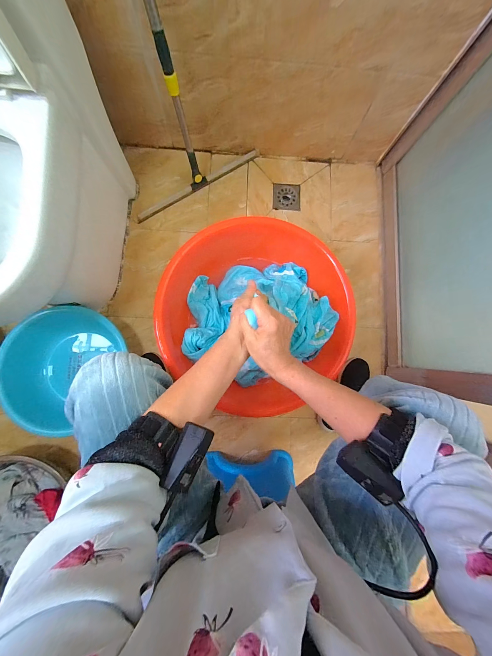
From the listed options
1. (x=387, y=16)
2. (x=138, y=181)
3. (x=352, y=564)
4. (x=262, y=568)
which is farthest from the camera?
(x=138, y=181)

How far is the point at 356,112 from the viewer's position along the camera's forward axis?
726 mm

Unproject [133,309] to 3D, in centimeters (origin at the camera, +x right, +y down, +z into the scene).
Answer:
(-36.7, -6.2, 80.1)

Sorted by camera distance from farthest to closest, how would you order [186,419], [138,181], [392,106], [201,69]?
[138,181] → [392,106] → [201,69] → [186,419]

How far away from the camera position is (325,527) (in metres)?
0.372

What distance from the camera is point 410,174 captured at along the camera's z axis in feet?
2.462

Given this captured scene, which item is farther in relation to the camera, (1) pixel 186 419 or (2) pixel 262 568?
(1) pixel 186 419

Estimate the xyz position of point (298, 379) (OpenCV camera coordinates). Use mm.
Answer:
(74, 72, 345)

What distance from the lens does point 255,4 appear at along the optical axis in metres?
0.510

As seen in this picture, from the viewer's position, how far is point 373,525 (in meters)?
0.343

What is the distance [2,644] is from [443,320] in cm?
84.2

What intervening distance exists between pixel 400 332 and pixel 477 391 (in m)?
0.277

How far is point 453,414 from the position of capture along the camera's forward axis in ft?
1.097

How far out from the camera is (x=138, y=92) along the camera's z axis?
0.693 meters

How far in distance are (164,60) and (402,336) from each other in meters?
0.927

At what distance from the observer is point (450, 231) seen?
2.023ft

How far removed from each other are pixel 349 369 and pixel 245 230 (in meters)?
0.542

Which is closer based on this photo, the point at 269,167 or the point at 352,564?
the point at 352,564

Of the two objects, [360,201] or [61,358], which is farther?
[360,201]

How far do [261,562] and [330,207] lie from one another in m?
0.958

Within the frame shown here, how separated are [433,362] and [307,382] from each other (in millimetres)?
540

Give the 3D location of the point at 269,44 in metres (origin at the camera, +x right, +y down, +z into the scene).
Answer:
(0.054, -0.663, 0.573)

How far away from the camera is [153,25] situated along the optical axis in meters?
0.475
